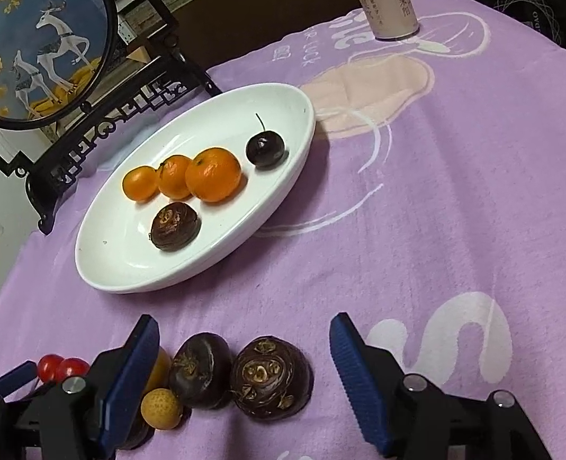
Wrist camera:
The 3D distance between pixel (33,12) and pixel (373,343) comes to 58 cm.
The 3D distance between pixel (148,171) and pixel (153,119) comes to 27 cm.
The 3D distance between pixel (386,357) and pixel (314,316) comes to 8 cm.
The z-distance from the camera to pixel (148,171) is 30 cm.
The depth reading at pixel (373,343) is 14 cm.
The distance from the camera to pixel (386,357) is 9 cm.
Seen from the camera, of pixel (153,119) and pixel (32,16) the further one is pixel (153,119).
